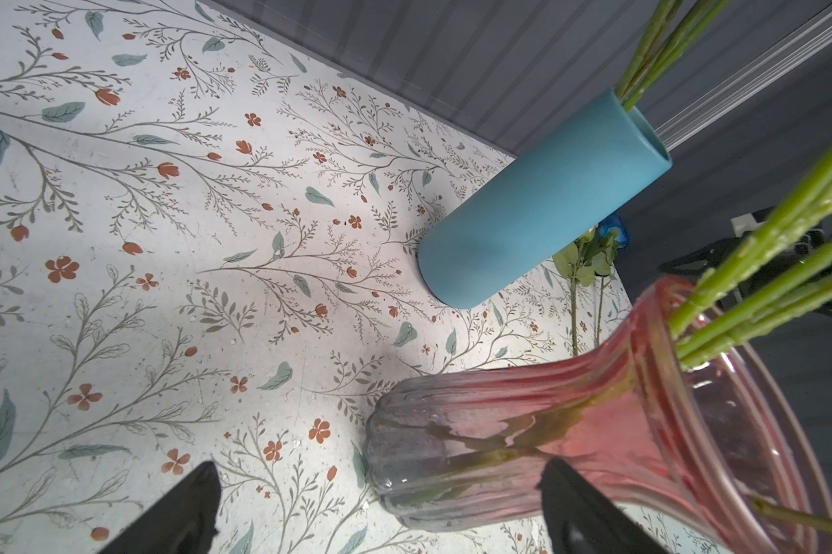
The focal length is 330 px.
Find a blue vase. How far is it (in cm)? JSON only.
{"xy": [601, 156], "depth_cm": 22.8}
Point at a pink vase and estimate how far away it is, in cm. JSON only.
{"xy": [679, 442], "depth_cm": 9.5}
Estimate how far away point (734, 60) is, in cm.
54.1
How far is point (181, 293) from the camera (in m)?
0.238
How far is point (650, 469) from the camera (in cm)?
10.7
